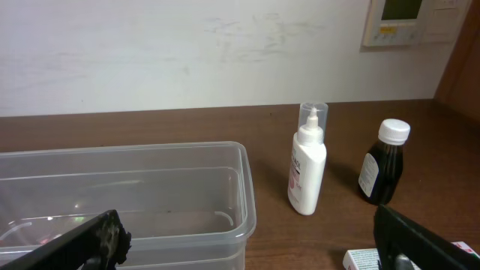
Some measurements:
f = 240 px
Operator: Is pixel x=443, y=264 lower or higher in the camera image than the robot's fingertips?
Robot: Lower
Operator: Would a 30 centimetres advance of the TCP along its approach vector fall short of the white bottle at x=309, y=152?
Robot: No
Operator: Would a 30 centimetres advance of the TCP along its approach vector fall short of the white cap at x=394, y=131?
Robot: No
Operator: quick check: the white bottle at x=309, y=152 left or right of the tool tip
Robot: Right
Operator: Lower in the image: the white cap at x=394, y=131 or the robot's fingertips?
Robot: The robot's fingertips
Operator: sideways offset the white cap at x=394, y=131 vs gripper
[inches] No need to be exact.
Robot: 7 inches to the right
